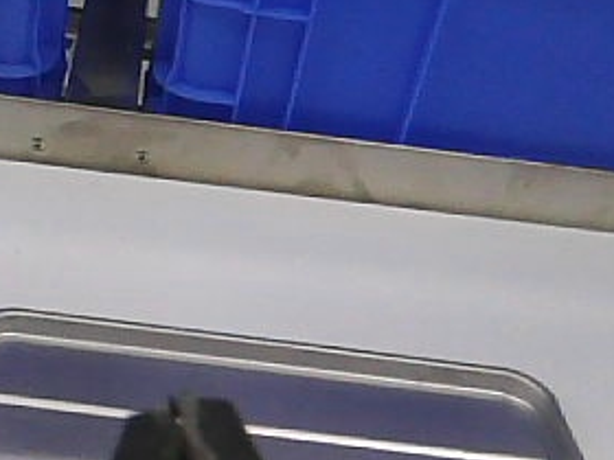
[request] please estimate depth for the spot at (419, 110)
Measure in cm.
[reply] Close to 59.3 cm.
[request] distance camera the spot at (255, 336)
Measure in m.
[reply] Approximately 0.471 m.
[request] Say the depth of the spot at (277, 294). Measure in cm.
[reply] Depth: 50.3 cm.
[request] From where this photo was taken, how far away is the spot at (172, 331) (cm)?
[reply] It's 44.0 cm away.
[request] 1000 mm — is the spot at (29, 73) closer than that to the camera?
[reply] yes
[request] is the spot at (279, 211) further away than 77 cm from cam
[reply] no
